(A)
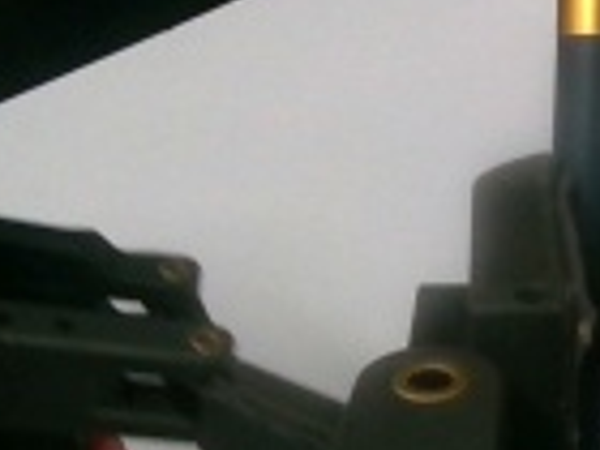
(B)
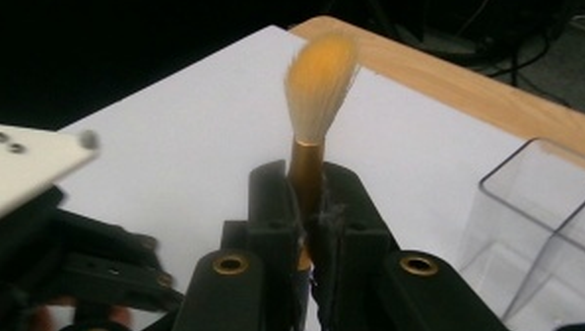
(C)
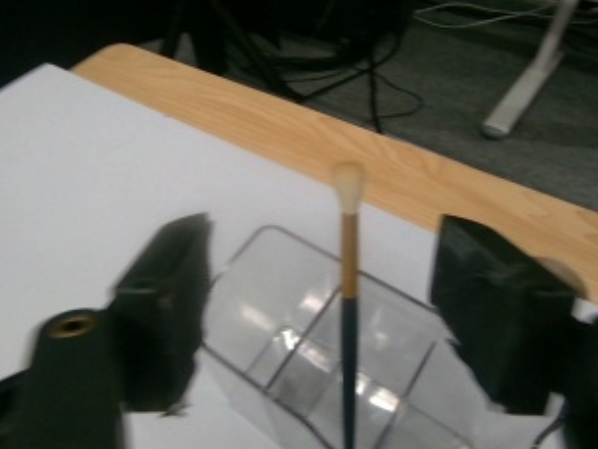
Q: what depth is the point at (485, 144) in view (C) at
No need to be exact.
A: roughly 1259 millimeters
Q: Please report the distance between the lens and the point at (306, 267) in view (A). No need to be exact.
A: roughly 357 millimeters
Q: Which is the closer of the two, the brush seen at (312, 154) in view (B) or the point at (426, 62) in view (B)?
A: the brush seen at (312, 154) in view (B)
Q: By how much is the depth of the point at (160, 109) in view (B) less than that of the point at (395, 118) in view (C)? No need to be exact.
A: 845 millimeters
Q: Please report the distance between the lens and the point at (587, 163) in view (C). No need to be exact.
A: roughly 1196 millimeters
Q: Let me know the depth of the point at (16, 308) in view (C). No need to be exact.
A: roughly 283 millimeters
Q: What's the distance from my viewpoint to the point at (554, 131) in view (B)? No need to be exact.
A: roughly 450 millimeters
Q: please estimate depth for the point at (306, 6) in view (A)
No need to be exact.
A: roughly 517 millimeters
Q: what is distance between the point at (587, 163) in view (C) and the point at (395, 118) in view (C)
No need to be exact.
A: roughly 537 millimeters
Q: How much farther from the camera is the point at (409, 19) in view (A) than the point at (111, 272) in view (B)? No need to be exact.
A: 295 millimeters
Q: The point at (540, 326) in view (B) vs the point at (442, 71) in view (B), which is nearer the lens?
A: the point at (540, 326) in view (B)
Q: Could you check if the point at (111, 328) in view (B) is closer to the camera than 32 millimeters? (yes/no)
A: no
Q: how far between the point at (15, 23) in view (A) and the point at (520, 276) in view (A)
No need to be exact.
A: roughly 1020 millimeters
